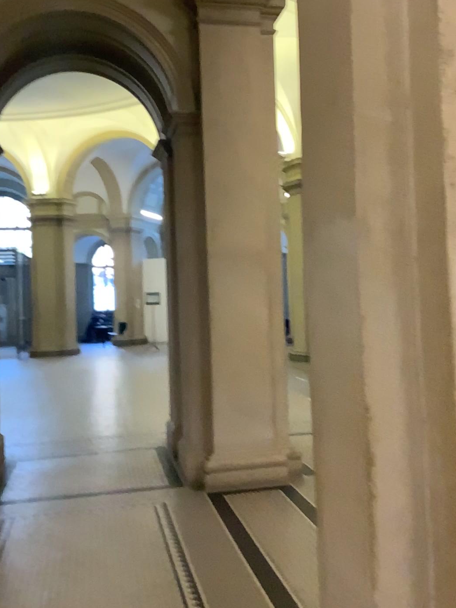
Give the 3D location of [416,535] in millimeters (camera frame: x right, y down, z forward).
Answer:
(554, 678, 2077)

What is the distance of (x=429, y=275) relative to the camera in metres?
2.03

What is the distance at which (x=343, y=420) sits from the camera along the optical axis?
2.25m

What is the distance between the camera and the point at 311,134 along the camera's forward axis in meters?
2.33

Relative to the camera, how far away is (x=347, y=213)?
225 cm

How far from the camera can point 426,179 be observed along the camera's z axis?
199 centimetres

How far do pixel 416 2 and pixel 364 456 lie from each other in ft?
4.37

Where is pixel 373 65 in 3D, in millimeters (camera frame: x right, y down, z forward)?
(441, -723, 2072)

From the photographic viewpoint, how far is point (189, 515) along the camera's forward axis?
5010mm

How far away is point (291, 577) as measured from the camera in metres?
3.93

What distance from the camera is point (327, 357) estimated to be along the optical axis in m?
2.35

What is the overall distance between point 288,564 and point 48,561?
1417mm

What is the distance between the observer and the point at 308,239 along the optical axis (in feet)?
7.90

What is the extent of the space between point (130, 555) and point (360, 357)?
2798 millimetres

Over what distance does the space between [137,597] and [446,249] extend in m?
2.71

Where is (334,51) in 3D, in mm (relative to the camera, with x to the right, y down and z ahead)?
(346, -822, 2235)
